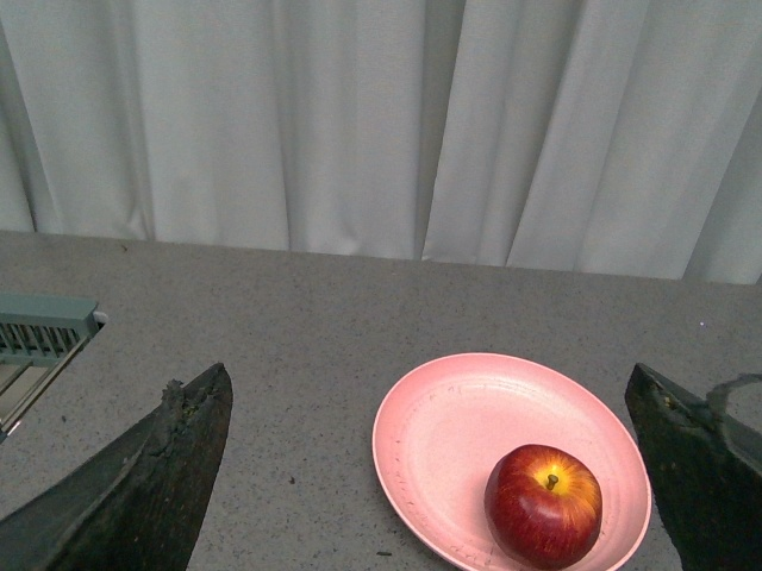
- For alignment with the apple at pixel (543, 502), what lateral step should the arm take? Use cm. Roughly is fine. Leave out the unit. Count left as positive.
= -9
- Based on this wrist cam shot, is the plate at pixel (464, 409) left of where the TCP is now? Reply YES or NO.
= NO.
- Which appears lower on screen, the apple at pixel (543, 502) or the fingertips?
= The apple at pixel (543, 502).
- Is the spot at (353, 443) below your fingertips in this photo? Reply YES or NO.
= YES.
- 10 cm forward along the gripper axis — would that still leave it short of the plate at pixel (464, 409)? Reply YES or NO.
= YES.
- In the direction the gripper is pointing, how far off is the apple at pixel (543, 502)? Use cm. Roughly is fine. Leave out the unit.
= 12
